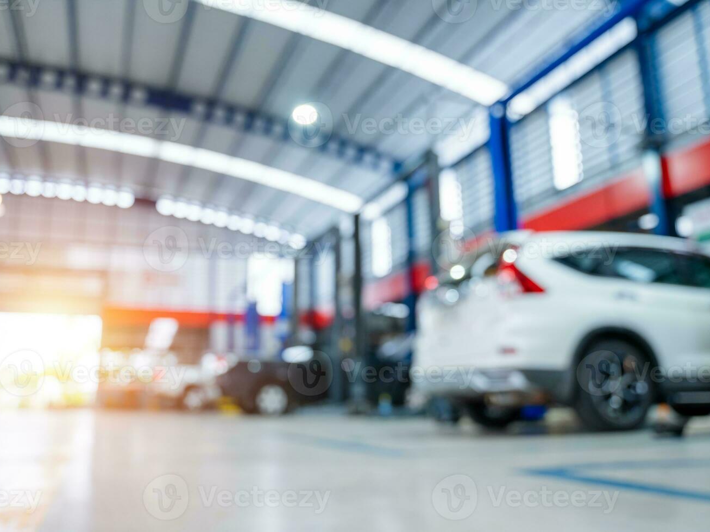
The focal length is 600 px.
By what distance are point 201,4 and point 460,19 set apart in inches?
222

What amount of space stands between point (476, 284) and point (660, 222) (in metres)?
6.11

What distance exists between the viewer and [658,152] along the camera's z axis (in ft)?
31.3

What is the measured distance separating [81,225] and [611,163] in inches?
874

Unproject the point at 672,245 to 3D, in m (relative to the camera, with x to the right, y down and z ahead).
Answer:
(2.61, -0.17, 4.99)

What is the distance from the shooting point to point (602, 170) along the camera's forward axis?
10.9 m

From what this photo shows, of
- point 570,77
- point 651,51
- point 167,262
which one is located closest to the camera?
point 651,51

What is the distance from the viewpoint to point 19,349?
6.12 m

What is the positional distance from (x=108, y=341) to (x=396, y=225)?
12.0 metres

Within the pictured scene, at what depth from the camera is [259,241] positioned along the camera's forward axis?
2695 cm

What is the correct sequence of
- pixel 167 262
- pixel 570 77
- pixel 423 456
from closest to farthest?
pixel 423 456
pixel 570 77
pixel 167 262

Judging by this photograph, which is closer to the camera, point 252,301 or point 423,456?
point 423,456

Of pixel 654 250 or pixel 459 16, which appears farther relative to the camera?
pixel 459 16

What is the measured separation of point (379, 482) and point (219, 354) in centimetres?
925

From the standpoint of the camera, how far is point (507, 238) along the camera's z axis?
4.60 meters

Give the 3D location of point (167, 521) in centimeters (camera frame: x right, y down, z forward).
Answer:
(-42, 58, 136)

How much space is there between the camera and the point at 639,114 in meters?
10.0

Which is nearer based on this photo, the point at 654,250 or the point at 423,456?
the point at 423,456

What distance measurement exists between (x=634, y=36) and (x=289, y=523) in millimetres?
11069

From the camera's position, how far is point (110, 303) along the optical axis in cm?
2398

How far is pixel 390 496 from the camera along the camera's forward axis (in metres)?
1.72

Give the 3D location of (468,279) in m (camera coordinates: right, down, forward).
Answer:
(0.87, 0.10, 4.64)

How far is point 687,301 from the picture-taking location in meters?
4.75
